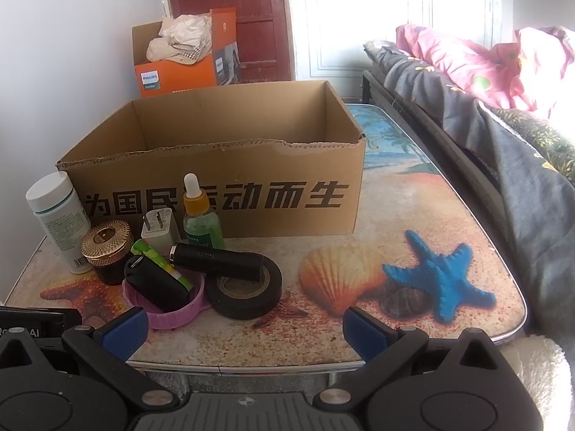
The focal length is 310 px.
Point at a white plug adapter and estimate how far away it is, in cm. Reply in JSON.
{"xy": [158, 230], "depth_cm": 32.4}
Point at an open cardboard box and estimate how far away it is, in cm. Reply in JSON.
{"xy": [217, 171], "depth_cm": 29.3}
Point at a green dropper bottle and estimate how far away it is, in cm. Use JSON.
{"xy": [200, 220], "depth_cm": 30.3}
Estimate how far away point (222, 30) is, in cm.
123.1
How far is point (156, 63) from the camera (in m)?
1.24
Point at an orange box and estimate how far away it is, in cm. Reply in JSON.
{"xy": [182, 69], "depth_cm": 123.3}
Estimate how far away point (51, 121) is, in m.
0.90
